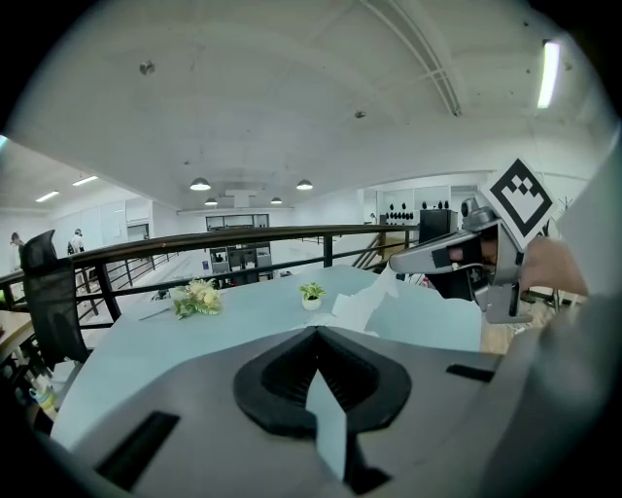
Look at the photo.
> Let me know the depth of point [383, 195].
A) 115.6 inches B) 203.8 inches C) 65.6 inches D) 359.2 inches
B)
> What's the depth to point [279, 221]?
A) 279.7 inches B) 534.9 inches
A)
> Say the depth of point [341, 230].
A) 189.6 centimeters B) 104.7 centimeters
B)
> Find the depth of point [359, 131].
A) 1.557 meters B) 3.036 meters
B)
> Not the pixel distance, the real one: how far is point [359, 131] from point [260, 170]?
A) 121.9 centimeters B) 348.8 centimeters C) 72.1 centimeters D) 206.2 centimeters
B)
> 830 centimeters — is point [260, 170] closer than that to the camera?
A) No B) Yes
B)
